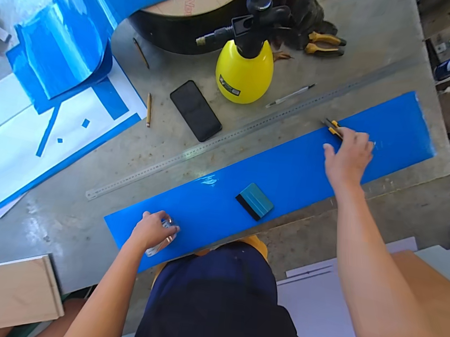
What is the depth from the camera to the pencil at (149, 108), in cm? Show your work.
Edges: (149, 92), (148, 127)
Real size parallel to the image plane ~ 10.1 cm
Size in the image = sqrt((149 - 148)**2 + (127 - 92)**2) = 35 px
Focal length ~ 200 px
Distance = focal length * real size / size in the image = 200 * 10.1 / 35 = 57.7 cm
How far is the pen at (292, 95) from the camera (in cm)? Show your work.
Edges: (265, 107), (315, 84)
Real size parallel to the image plane ~ 15.5 cm
Size in the image = sqrt((315 - 265)**2 + (107 - 84)**2) = 55 px
Distance = focal length * real size / size in the image = 200 * 15.5 / 55 = 56.4 cm
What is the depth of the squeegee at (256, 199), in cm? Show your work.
Edges: (243, 189), (266, 214)
Real size parallel to the image plane ~ 10.0 cm
Size in the image = sqrt((266 - 243)**2 + (214 - 189)**2) = 34 px
Distance = focal length * real size / size in the image = 200 * 10.0 / 34 = 58.8 cm
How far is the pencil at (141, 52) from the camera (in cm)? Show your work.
Edges: (133, 37), (149, 68)
Real size parallel to the image plane ~ 10.0 cm
Size in the image = sqrt((149 - 133)**2 + (68 - 37)**2) = 35 px
Distance = focal length * real size / size in the image = 200 * 10.0 / 35 = 57.1 cm
